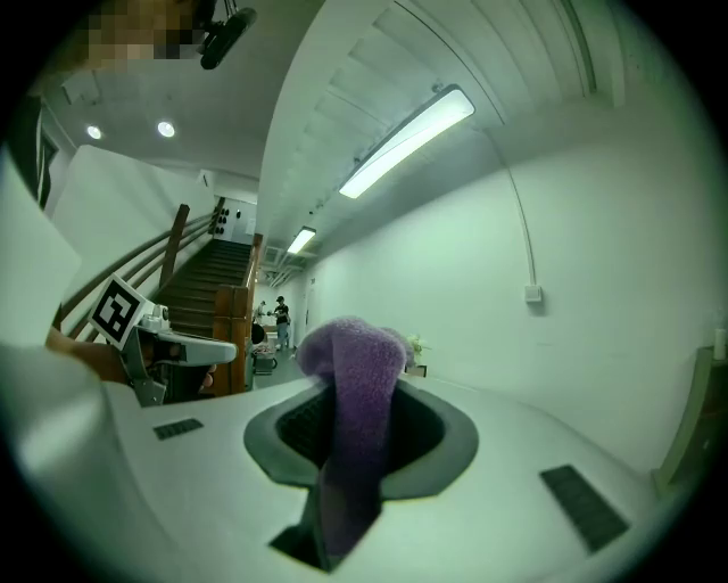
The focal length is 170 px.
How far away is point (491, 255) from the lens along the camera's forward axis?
3.045 ft

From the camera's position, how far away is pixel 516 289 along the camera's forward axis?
788 millimetres

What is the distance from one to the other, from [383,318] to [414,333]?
0.410 metres

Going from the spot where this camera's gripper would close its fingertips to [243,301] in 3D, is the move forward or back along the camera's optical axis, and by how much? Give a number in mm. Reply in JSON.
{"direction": "forward", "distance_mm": 666}

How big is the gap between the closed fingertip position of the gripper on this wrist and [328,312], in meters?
2.824

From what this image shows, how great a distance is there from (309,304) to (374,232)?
7.954 feet

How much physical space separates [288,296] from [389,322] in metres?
4.501

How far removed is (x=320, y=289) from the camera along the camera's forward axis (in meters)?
3.315

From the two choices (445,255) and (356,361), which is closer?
(356,361)

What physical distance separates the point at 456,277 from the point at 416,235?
0.561 meters

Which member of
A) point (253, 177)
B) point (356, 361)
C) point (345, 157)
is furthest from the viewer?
point (253, 177)

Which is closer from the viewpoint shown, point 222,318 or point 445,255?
point 222,318

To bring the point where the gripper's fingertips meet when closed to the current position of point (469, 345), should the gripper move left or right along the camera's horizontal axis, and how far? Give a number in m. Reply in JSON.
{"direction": "right", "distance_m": 0.706}

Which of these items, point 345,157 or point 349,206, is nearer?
point 345,157

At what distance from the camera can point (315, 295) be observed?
348.2cm

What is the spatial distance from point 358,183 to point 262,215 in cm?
154.3

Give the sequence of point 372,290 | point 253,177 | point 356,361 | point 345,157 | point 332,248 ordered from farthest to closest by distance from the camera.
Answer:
1. point 253,177
2. point 332,248
3. point 372,290
4. point 345,157
5. point 356,361

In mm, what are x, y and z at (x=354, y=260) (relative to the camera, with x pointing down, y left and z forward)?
(-408, 113, 2343)

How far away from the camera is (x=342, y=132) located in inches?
43.60

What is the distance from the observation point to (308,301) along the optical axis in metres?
3.831

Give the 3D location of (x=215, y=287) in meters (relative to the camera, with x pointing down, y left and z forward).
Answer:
(-0.038, 2.625, 2.511)

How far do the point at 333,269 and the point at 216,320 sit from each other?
7.391 ft

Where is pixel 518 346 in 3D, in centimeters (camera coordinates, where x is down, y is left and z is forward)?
(32.1, -87.6, 74.1)

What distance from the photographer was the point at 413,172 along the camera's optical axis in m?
1.525

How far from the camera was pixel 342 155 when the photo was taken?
53.57 inches

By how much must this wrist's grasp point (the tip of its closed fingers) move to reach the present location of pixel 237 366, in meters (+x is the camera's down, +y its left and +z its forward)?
(0.337, 0.632, 0.610)

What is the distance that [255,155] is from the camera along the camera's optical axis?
327.1cm
